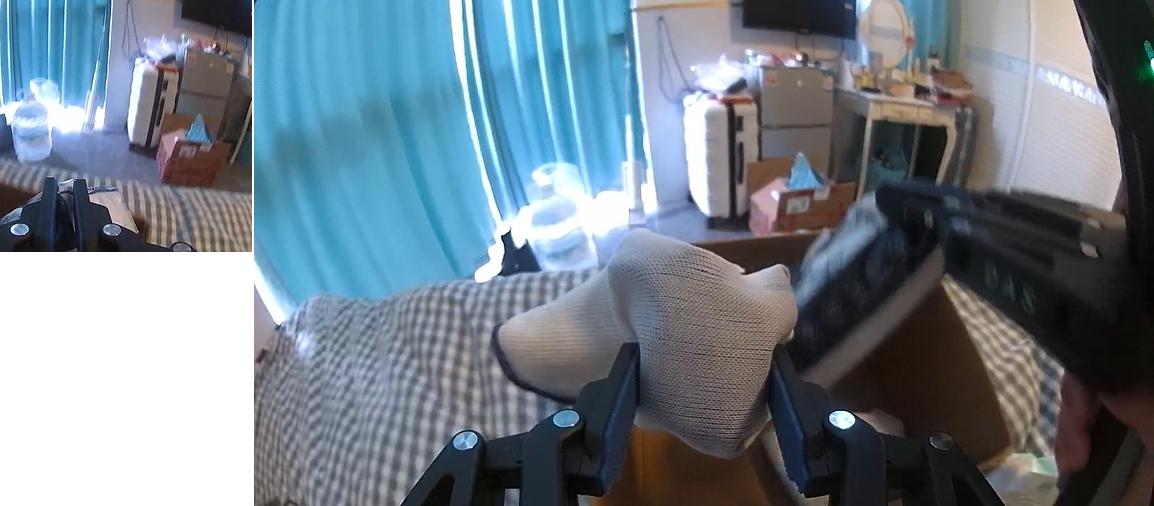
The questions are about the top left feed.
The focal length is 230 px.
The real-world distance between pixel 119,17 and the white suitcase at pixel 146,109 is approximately 0.76 m.
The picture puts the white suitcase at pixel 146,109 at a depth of 1.57 m.
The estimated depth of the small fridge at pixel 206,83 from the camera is 1.52 m.
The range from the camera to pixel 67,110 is 2.00 m.
